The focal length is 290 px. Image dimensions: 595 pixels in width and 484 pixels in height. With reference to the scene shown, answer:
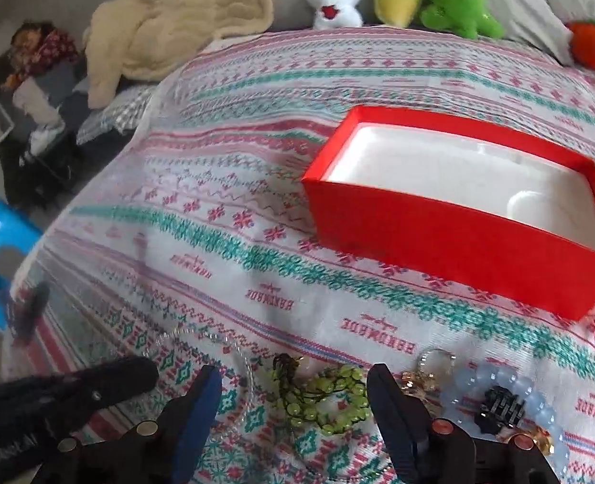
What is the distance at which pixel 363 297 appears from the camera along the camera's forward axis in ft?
0.504

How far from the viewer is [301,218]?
0.213 m

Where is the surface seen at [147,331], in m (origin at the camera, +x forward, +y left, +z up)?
(0.179, 0.104, -0.058)

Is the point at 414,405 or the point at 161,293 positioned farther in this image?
the point at 161,293

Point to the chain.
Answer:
(217, 341)

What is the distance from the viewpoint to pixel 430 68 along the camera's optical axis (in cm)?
29.7

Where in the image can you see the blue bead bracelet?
[540,410]

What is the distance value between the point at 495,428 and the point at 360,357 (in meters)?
0.079

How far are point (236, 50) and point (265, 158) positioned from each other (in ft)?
1.304

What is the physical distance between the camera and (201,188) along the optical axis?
25.1cm

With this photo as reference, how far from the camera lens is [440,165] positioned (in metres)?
0.162

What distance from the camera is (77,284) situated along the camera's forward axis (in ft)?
0.788

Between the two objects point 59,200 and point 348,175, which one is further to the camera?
point 59,200

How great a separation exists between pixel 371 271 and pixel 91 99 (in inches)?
46.58

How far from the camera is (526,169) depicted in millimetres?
144

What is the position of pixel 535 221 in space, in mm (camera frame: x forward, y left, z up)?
(124, -131, 19)

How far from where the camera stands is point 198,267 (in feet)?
0.667

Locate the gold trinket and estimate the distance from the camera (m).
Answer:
(420, 381), 0.123 m

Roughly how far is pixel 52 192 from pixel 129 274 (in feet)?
5.668

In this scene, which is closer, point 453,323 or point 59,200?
point 453,323
